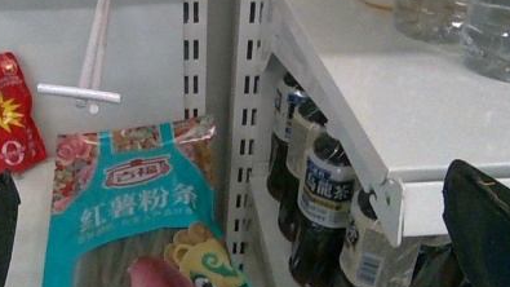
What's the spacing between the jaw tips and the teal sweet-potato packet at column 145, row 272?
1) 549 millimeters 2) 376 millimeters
2)

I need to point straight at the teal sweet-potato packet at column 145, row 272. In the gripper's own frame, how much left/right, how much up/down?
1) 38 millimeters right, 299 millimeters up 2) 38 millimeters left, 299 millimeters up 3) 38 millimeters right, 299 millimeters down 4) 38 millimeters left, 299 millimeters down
4)

